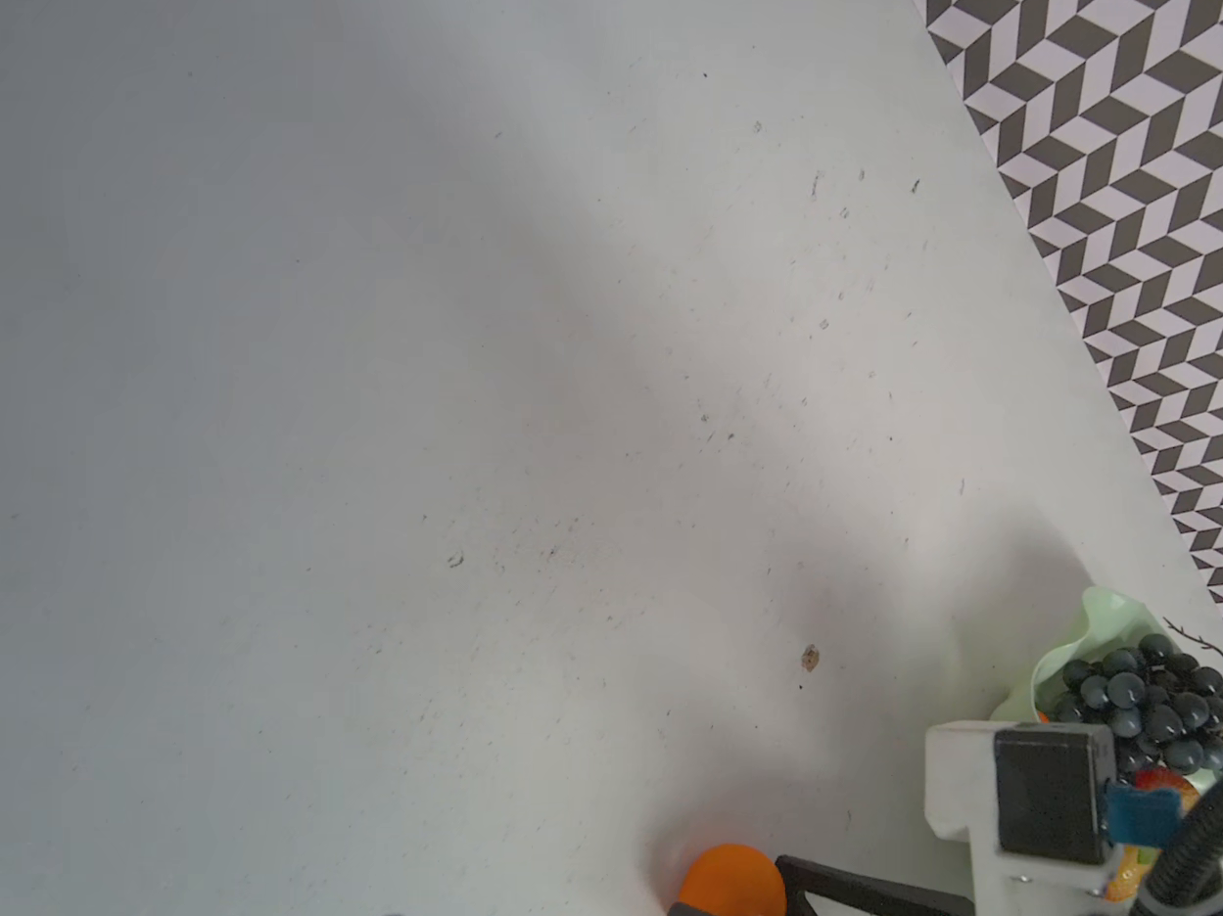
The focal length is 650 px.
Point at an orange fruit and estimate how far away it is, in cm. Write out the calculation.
Location: (732, 882)
Edges: (692, 864), (785, 904)
Size in pixels = √((785 − 692)² + (904 − 864)²) = 101 px
Real size ≈ 3.9 cm
Distance = focal length × real size / size in pixels = 650 × 3.9 / 101 = 25.1 cm
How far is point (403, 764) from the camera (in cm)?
20.8
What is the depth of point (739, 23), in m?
0.331
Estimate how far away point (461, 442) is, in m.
0.229
